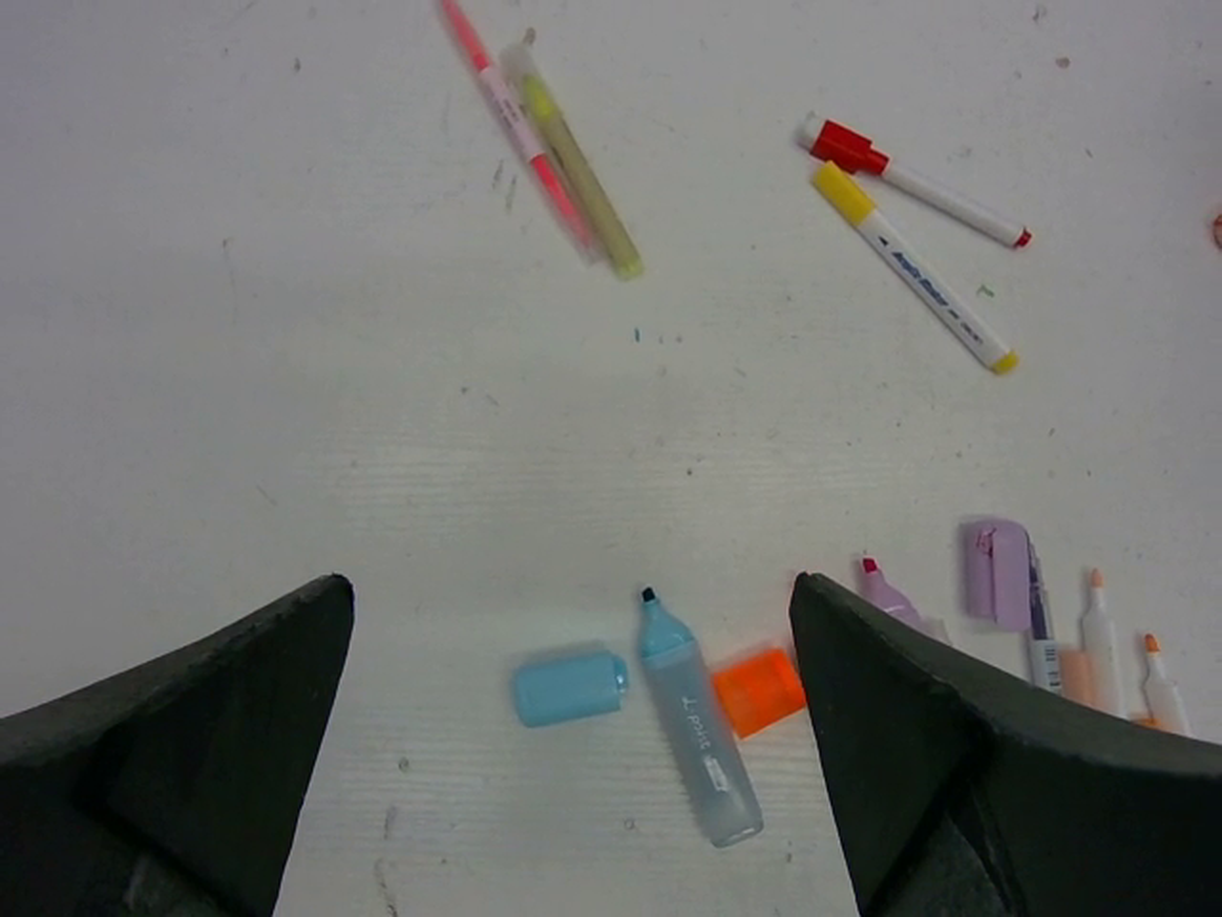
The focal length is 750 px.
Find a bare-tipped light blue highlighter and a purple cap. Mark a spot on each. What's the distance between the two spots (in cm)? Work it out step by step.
Bare-tipped light blue highlighter: at (728, 812), depth ≈ 28.4 cm
Purple cap: at (999, 549), depth ≈ 30.0 cm
Difference in the image plane ≈ 15.0 cm
Depth difference = 30.0 - 28.4 = 1.6 cm
Straight-line distance = √(difference in the image plane² + depth difference²) = √(15.0² + 1.6²) = 15.1 cm
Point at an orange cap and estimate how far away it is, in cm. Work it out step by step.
Position in the image: (757, 688)
Opposite edges: (745, 662), (774, 720)
Span in pixels = √((774 - 745)² + (720 - 662)²) = 65 px
Physical span ≈ 2.5 cm
Depth = focal length × physical span / span in pixels = 750 × 2.5 / 65 = 28.8 cm
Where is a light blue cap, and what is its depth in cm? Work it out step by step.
Position in the image: (562, 688)
Opposite edges: (515, 698), (628, 677)
Span in pixels = √((628 - 515)² + (698 - 677)²) = 115 px
Physical span ≈ 4.5 cm
Depth = focal length × physical span / span in pixels = 750 × 4.5 / 115 = 29.3 cm
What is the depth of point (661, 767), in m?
0.298
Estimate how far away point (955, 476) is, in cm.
32.1
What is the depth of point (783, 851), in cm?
29.5
